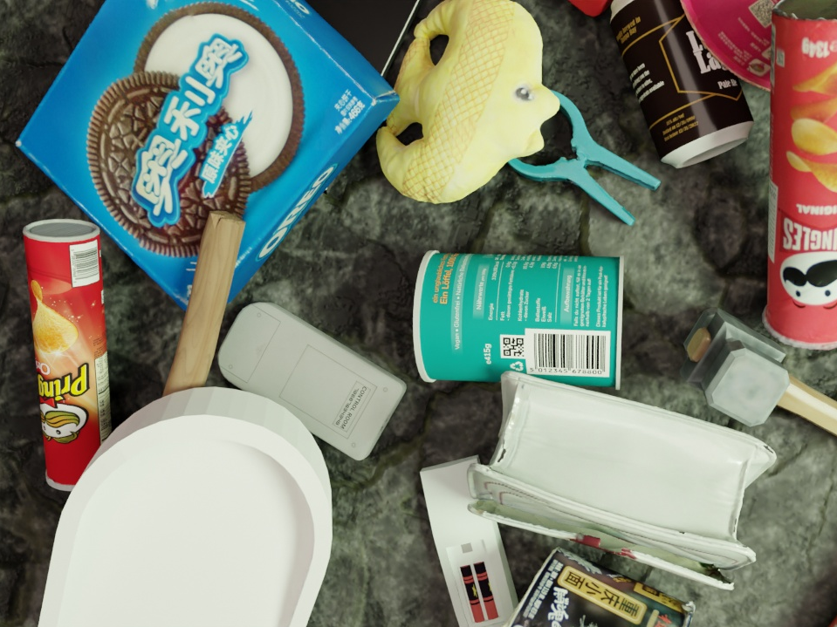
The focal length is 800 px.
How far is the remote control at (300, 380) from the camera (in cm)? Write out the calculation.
Edges: (228, 330), (386, 424)
Actual span across the view ~ 15.2 cm
Span in pixels = sqrt((386 - 228)**2 + (424 - 330)**2) = 184 px
Distance from the camera = focal length * actual span / span in pixels = 800 * 15.2 / 184 = 66.1 cm
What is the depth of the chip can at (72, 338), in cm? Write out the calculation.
Edges: (45, 220), (70, 490)
Actual span across the view ~ 21.5 cm
Span in pixels = sqrt((70 - 45)**2 + (490 - 220)**2) = 271 px
Distance from the camera = focal length * actual span / span in pixels = 800 * 21.5 / 271 = 63.5 cm
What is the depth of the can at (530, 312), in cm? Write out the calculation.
Edges: (412, 317), (622, 324)
Actual span across the view ~ 15.7 cm
Span in pixels = sqrt((622 - 412)**2 + (324 - 317)**2) = 210 px
Distance from the camera = focal length * actual span / span in pixels = 800 * 15.7 / 210 = 59.8 cm
